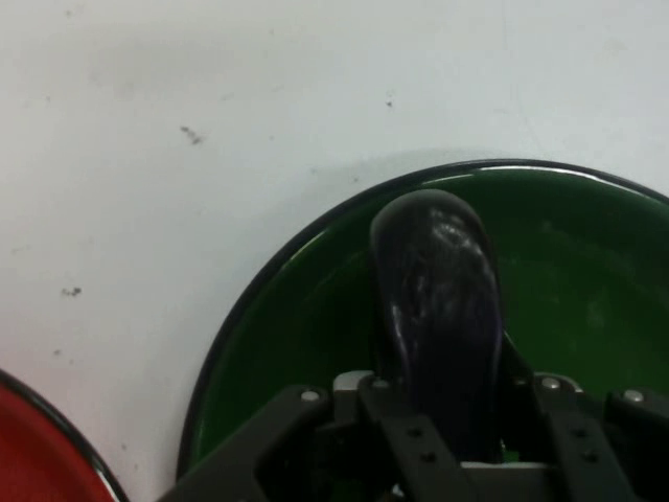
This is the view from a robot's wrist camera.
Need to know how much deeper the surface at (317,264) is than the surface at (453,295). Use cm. about 7.6 centimeters
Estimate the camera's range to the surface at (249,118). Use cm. about 27.0 centimeters
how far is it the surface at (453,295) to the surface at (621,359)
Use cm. about 11.8 centimeters
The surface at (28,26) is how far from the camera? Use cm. about 28.4 centimeters
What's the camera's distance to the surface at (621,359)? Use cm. about 23.9 centimeters
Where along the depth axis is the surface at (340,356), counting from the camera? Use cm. about 23.8 centimeters
